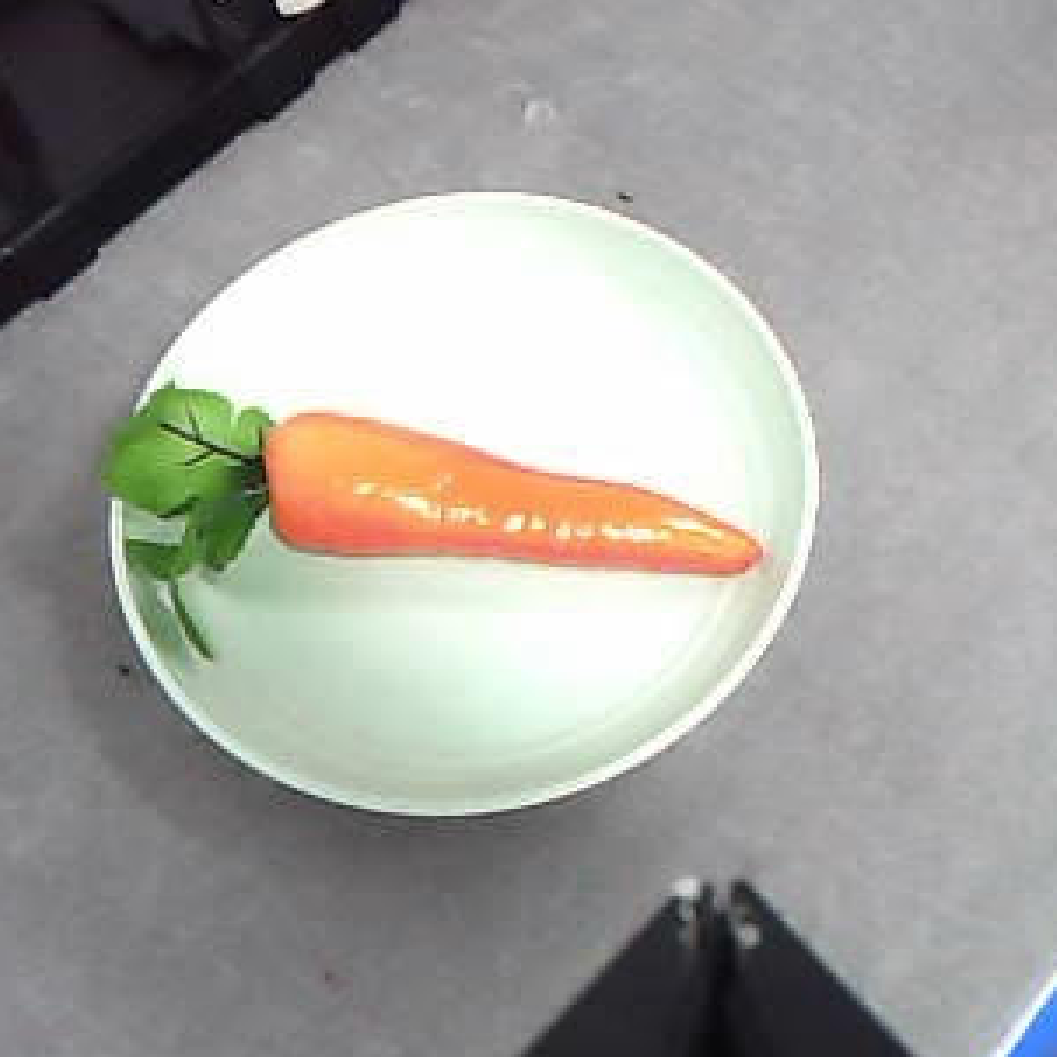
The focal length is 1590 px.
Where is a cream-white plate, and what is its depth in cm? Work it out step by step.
Location: (516, 323)
Endpoints: (379, 809), (557, 201)
Apparent span = sqrt((557 - 379)^2 + (809 - 201)^2) = 634 px
Actual span: about 19.2 cm
Depth = focal length * actual span / apparent span = 1590 * 19.2 / 634 = 48.2 cm
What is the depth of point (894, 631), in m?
0.459
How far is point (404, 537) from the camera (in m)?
0.458
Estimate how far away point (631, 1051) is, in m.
0.099
